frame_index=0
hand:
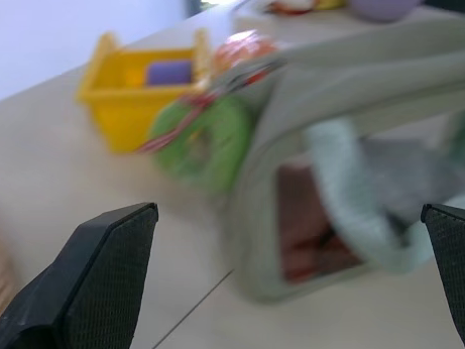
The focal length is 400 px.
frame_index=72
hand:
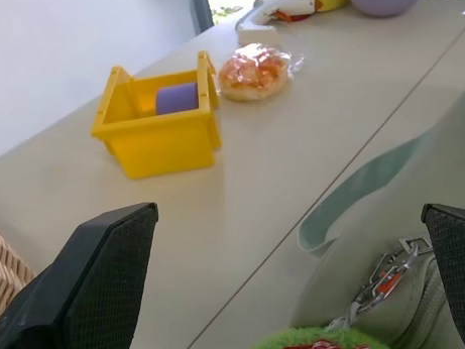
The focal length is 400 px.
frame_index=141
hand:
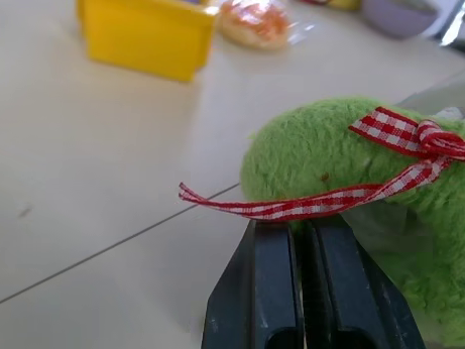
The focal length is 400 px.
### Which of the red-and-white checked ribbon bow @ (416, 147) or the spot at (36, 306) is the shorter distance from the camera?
The red-and-white checked ribbon bow @ (416, 147), it seems.

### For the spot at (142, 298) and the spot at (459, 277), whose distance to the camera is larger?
I think the spot at (142, 298).

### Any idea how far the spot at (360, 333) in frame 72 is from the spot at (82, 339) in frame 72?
About 5.3 inches, straight-line.

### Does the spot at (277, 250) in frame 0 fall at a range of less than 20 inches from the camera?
yes

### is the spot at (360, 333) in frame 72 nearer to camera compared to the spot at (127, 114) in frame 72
yes

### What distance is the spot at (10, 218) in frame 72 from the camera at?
17.4 inches.

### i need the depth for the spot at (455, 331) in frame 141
The depth is 3.3 inches.

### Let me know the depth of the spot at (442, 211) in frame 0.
About 3.6 inches from the camera.

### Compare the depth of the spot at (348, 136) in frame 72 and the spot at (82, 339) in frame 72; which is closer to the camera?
Closer: the spot at (82, 339) in frame 72

